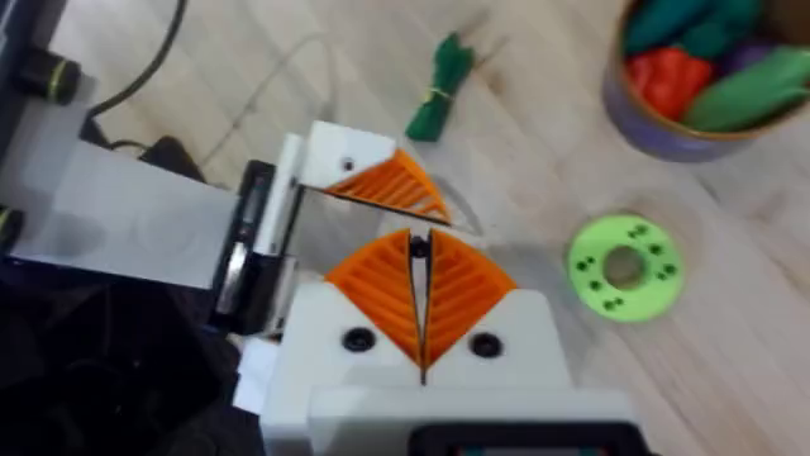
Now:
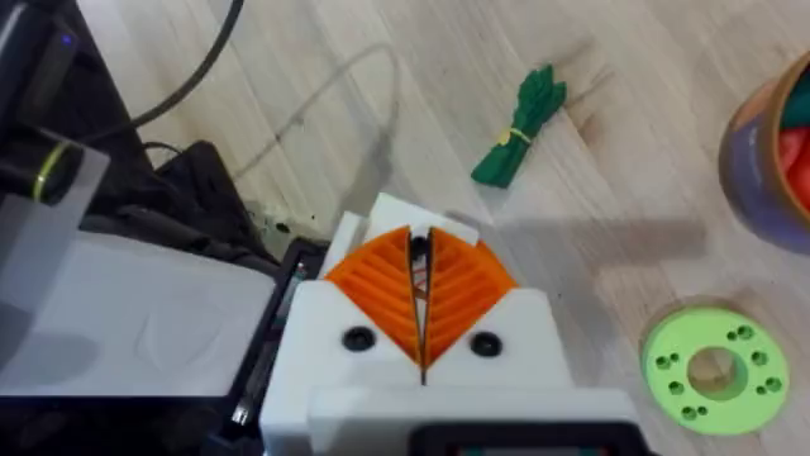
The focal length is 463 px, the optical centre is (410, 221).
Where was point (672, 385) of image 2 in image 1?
[593, 284]
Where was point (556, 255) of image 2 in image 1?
[484, 191]
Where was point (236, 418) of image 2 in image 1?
[214, 308]
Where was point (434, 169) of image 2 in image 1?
[373, 134]
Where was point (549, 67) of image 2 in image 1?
[455, 34]
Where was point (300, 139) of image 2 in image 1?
[255, 125]
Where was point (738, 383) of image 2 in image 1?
[644, 274]
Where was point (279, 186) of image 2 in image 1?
[239, 168]
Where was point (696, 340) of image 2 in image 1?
[606, 243]
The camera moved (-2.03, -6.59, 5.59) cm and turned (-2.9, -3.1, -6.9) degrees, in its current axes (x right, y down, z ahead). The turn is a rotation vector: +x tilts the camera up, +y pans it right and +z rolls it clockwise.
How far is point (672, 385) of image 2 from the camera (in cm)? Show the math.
Same point in image 1: (593, 284)
Lens distortion: small
With the camera's turn undone = (593, 284) rotated by (2.9, 3.1, 6.9) degrees = (613, 285)
Parallax in y = 285 − 385 = -100 px
Pixels from centre = 285 − 221 = 64 px
Depth = (focal length × move down − pixels from centre × move ahead) / parallax = (463 × (-6.59) − 64 × 5.59) / (-100) = (-3051.17 − 357.76) / (-100) = -3408.93 / (-100) = 34.1 cm
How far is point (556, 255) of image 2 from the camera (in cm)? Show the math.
Same point in image 1: (484, 191)
Lens distortion: small
With the camera's turn undone = (484, 191) rotated by (2.9, 3.1, 6.9) degrees = (515, 178)
Parallax in y = 178 − 255 = -77 px
Pixels from centre = 178 − 221 = -43 px
Depth = (focal length × move down − pixels from centre × move ahead) / parallax = (463 × (-6.59) − (-43) × 5.59) / (-77) = (-3051.17 − (-240.37)) / (-77) = -2810.8 / (-77) = 36.5 cm
